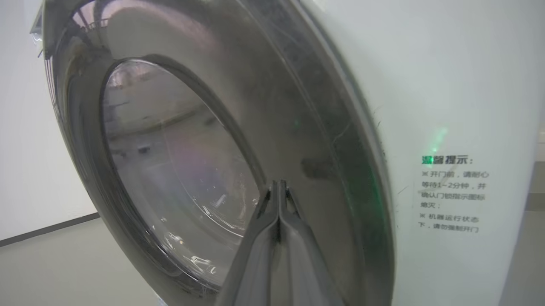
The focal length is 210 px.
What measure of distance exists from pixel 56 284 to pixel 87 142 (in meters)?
0.986

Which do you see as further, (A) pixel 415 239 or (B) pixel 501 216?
(A) pixel 415 239

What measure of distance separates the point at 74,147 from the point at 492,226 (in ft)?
1.312

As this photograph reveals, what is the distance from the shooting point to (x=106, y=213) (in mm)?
304

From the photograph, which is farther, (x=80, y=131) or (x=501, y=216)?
(x=80, y=131)

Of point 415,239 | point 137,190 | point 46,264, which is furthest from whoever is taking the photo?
point 46,264

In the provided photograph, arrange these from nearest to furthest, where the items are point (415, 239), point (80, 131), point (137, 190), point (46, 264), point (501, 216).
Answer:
point (501, 216) < point (415, 239) < point (80, 131) < point (137, 190) < point (46, 264)

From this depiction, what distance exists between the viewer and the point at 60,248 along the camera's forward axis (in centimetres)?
100.1

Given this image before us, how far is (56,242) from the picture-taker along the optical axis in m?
1.063

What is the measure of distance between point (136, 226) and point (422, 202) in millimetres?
367

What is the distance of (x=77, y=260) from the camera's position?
90.0 cm

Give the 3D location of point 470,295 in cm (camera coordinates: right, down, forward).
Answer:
(11.1, 8.1, 11.0)

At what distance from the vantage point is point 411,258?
5.09 inches

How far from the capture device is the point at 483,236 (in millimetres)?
97

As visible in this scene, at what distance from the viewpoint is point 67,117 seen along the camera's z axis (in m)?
0.244

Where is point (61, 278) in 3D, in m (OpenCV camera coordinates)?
(-0.872, 0.528, 0.817)

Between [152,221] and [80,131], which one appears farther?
[152,221]

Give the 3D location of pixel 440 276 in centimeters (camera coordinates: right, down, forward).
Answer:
(9.9, 7.3, 11.8)

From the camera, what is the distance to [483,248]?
3.91 inches

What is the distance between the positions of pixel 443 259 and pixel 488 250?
0.071 ft

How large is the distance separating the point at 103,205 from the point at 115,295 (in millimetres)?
661

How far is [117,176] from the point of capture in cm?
30.1
